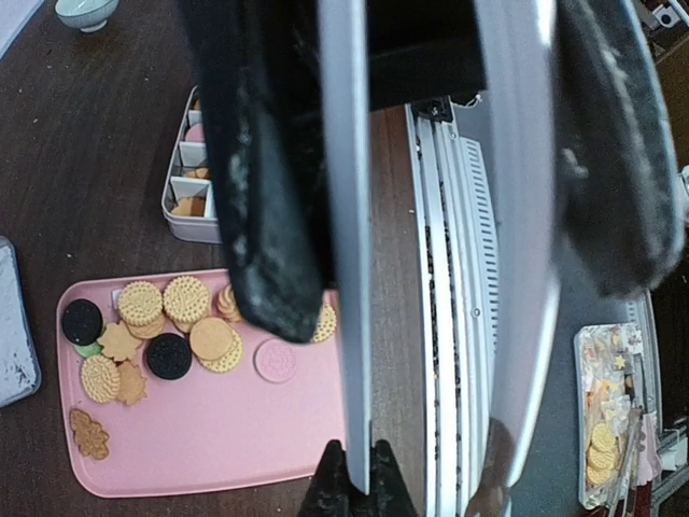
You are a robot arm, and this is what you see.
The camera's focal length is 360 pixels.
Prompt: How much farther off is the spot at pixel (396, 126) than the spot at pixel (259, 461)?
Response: By about 181 mm.

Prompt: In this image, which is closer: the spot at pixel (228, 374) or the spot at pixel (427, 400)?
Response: It looks like the spot at pixel (228, 374) is nearer.

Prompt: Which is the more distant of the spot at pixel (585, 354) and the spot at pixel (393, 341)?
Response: The spot at pixel (585, 354) is further.

